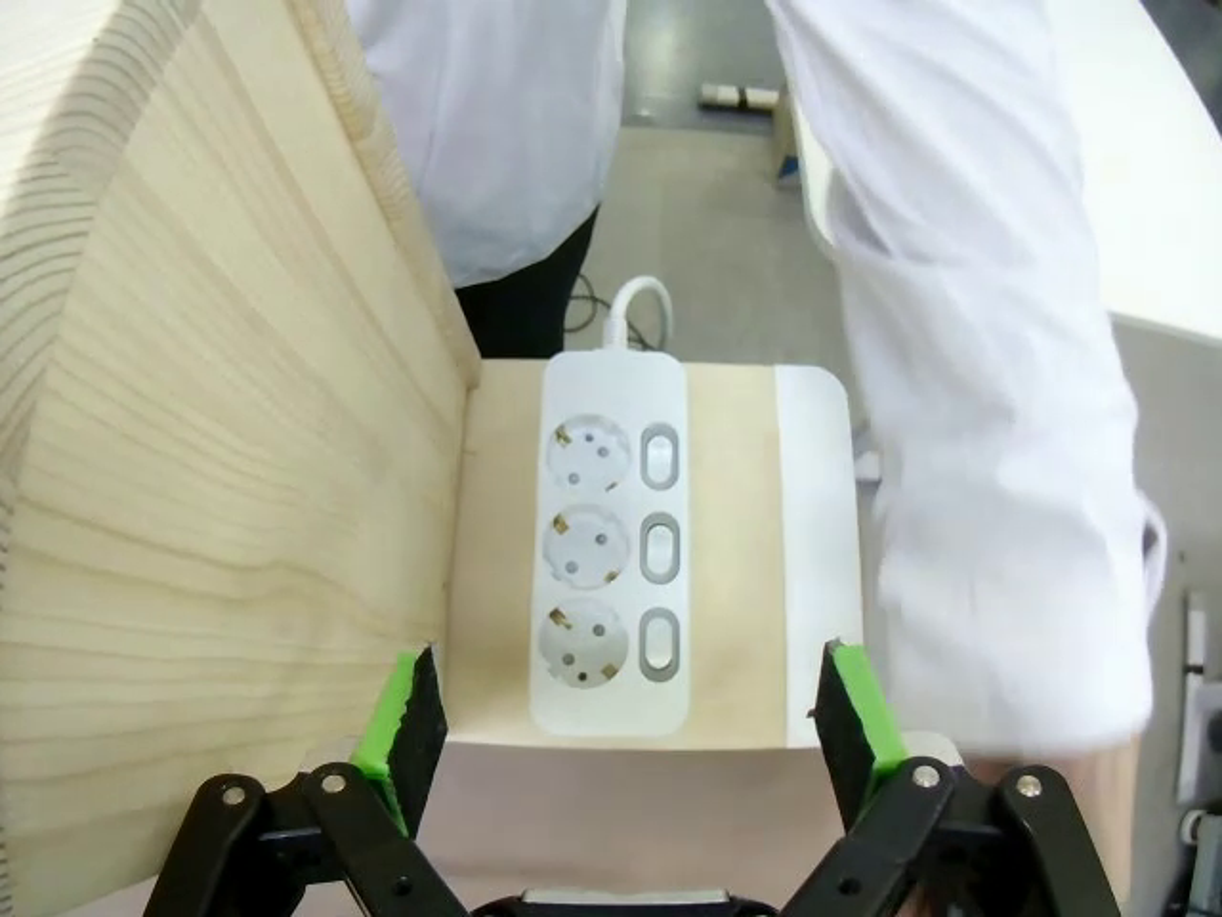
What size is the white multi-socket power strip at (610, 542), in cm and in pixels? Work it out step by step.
True size ~ 17.4 cm
Endpoints: (610, 350), (610, 736)
Size in the image = 736 - 350 = 386 px
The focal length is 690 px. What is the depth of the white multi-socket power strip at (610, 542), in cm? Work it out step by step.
Depth = focal length * true size / size in the image = 690 * 17.4 / 386 = 31.1 cm
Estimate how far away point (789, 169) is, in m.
1.476
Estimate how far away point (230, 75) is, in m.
0.104
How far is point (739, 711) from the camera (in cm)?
31.7
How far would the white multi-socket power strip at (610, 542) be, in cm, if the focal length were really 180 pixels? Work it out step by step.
Depth = focal length * true size / size in the image = 180 * 17.4 / 386 = 8.1 cm
